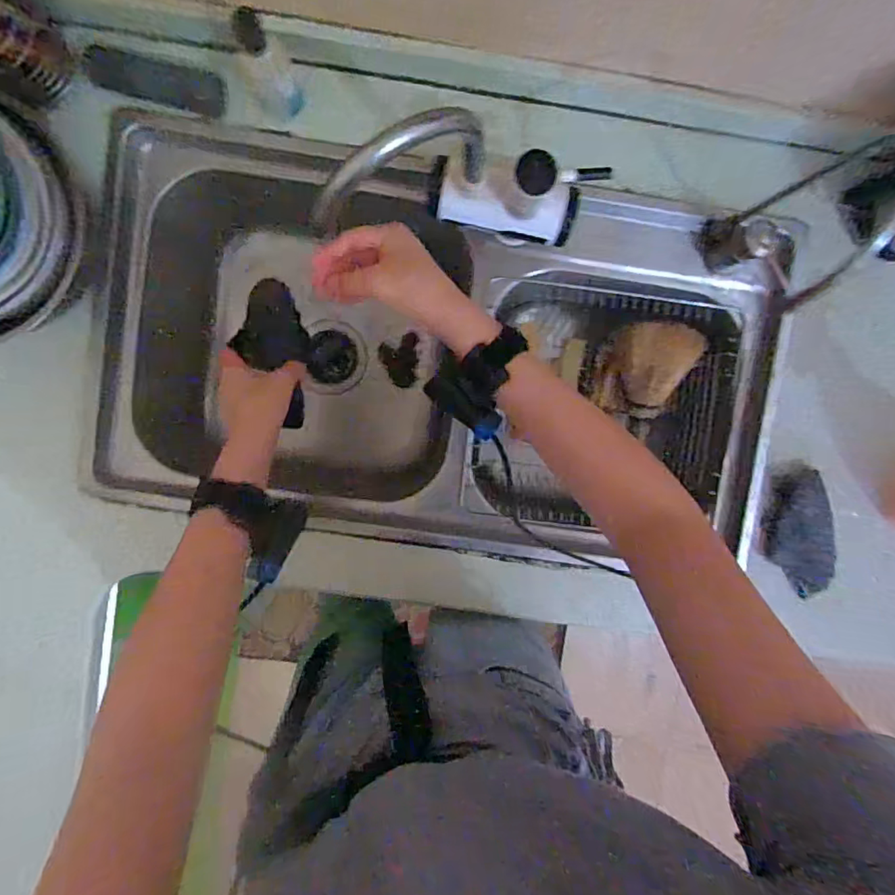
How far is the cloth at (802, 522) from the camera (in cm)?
61.7
